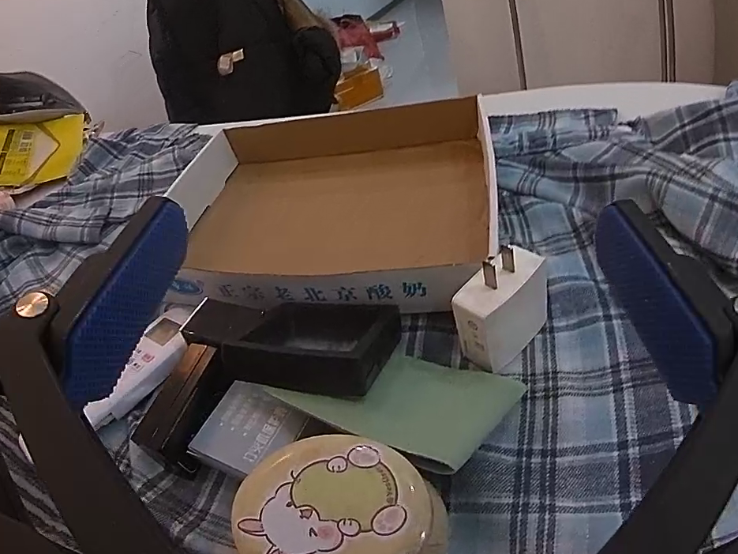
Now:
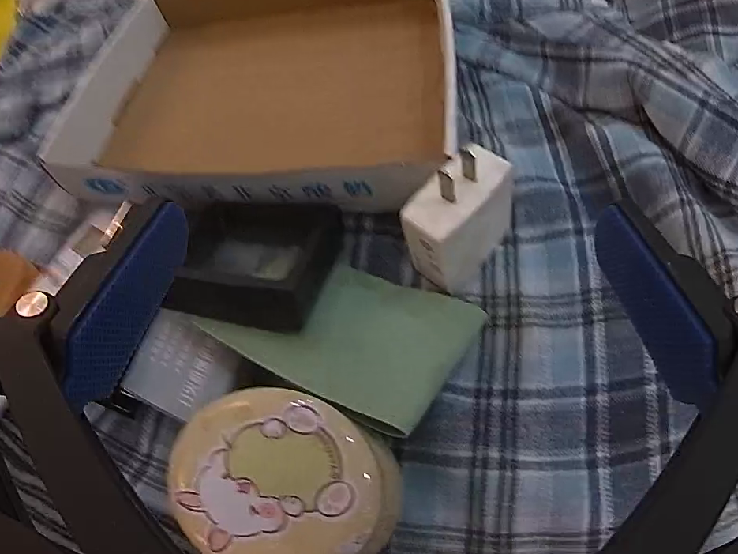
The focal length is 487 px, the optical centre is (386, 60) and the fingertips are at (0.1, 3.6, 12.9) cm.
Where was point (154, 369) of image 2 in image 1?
[221, 433]
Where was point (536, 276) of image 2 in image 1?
[570, 356]
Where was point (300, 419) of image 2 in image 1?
[362, 456]
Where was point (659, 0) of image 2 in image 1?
[676, 119]
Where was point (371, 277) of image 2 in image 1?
[424, 362]
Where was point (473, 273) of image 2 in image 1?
[514, 356]
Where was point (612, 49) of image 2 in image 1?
[634, 165]
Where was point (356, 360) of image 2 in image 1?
[411, 419]
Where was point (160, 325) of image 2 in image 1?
[232, 398]
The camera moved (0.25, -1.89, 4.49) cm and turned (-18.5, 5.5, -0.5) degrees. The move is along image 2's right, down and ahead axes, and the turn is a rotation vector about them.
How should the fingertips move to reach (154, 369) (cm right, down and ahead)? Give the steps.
Same point in image 1: (221, 433)
Lens distortion: too large to triangulate
Depth ~ 15.2 cm
Right of the camera ~ -9.5 cm
Down from the camera ~ 12.6 cm
Offset = (right, down, depth) - fingertips = (-9.5, 12.6, 15.2) - (0.1, 3.6, 12.9) = (-9.6, 9.0, 2.3) cm
Is that point where the fingertips would close? no
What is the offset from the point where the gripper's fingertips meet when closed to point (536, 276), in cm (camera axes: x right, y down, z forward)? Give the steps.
Same point in image 1: (570, 356)
Lens distortion: too large to triangulate
Depth ~ 18.8 cm
Right of the camera ~ 6.4 cm
Down from the camera ~ 9.3 cm
Offset = (right, down, depth) - fingertips = (6.4, 9.3, 18.8) - (0.1, 3.6, 12.9) = (6.3, 5.7, 5.9) cm
Is that point where the fingertips would close? no
